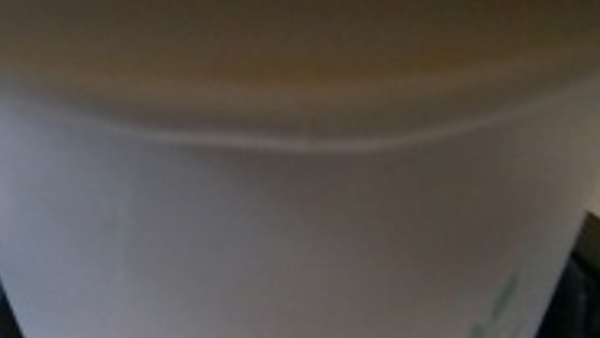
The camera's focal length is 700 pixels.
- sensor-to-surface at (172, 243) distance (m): 0.05
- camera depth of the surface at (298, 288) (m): 0.05
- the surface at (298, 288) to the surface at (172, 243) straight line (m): 0.01
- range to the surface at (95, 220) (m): 0.05
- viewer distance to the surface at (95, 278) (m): 0.05
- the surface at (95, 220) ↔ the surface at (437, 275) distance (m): 0.03
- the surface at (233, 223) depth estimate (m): 0.05
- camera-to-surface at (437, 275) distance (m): 0.06
